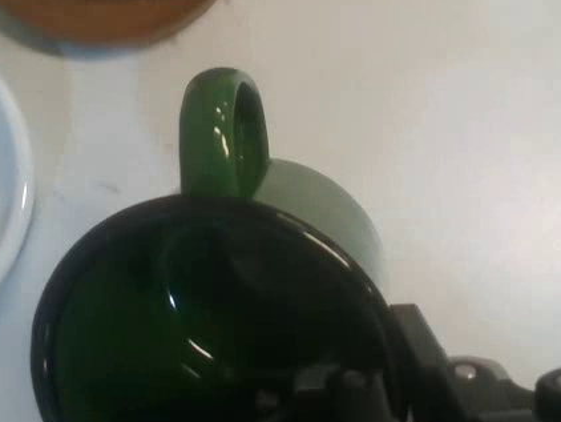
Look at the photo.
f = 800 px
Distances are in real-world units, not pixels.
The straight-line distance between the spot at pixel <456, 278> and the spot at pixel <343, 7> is 143 mm.
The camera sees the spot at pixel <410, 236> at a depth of 382 mm.
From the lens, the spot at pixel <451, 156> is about 387 mm away.
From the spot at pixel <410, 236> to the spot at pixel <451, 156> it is 43 mm.
